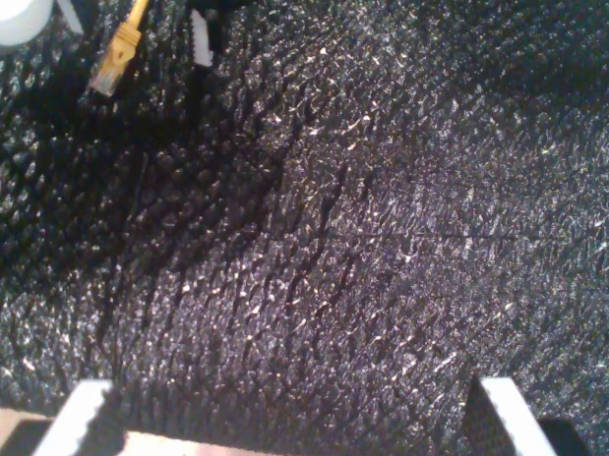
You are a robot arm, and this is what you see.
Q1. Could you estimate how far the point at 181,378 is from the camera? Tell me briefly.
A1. Looking through the camera, the point at 181,378 is about 11.1 in away.

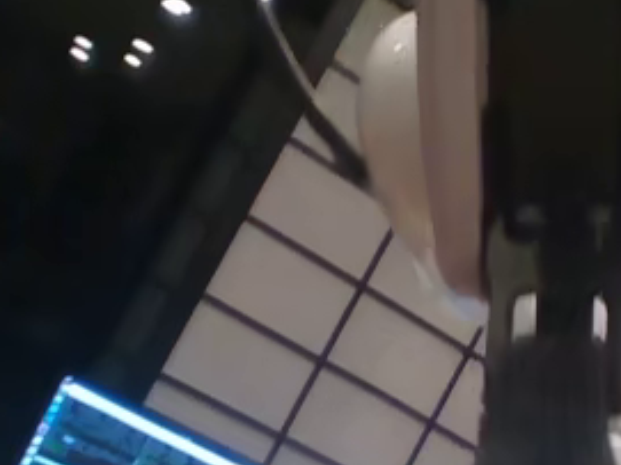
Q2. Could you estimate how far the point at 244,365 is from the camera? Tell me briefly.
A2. Looking through the camera, the point at 244,365 is about 102.6 in away.

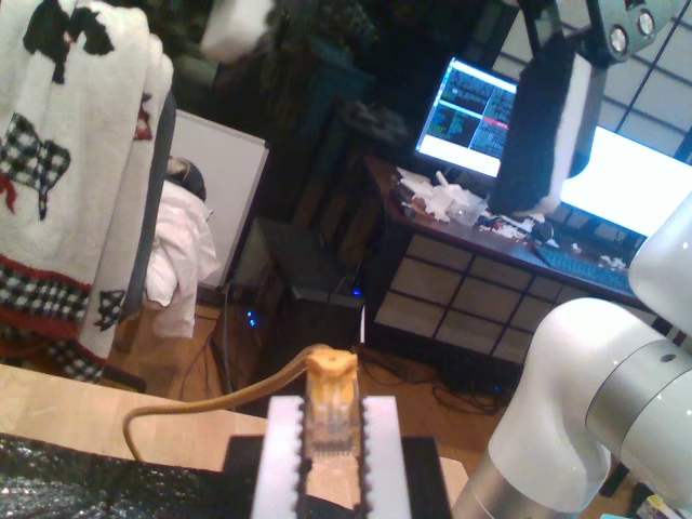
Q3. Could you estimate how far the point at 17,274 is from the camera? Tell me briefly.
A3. Looking through the camera, the point at 17,274 is about 38.9 in away.

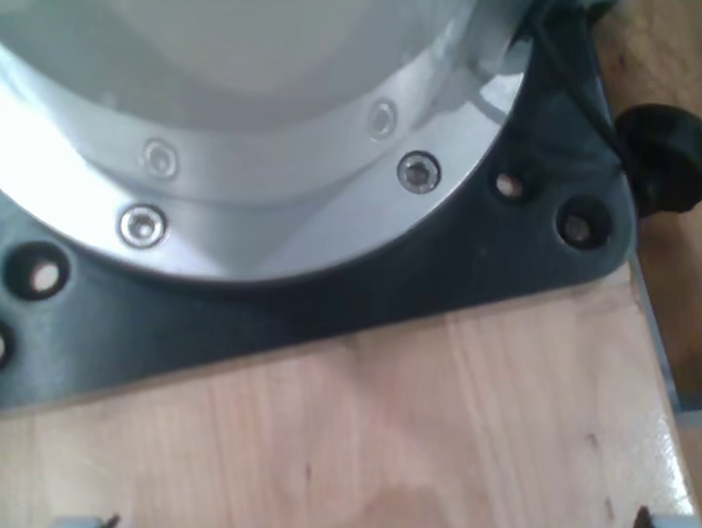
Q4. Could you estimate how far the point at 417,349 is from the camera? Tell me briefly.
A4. Looking through the camera, the point at 417,349 is about 7.4 in away.

